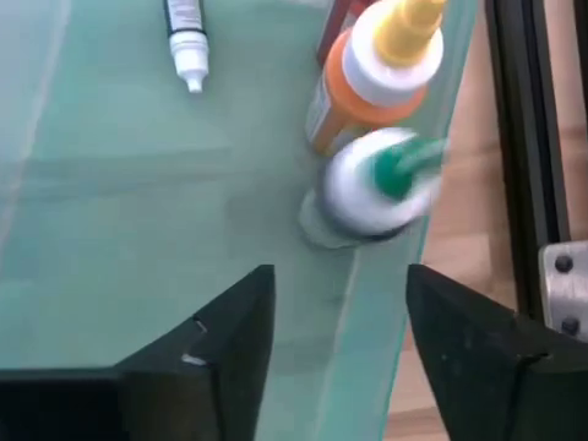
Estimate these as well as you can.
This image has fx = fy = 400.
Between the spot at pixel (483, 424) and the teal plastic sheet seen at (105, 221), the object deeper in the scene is the teal plastic sheet seen at (105, 221).
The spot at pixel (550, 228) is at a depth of 19.8 cm.
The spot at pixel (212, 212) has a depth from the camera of 20.3 cm.
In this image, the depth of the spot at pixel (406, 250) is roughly 21.1 cm.
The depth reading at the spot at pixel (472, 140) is 21.5 cm.
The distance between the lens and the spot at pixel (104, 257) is 19.9 cm.
